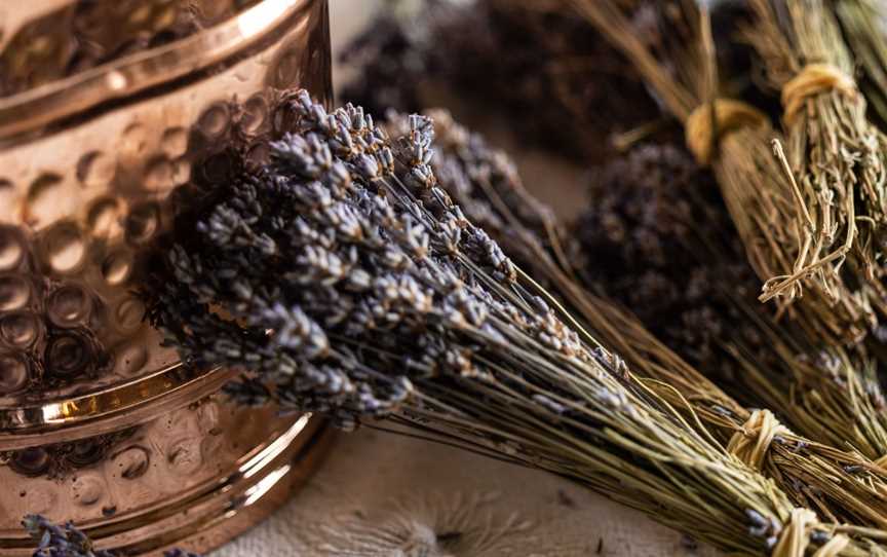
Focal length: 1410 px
Give an estimate of the overall length of the raffia twine tie at pixel [721, 123]. Answer in cm. Leave out the unit. 2.6
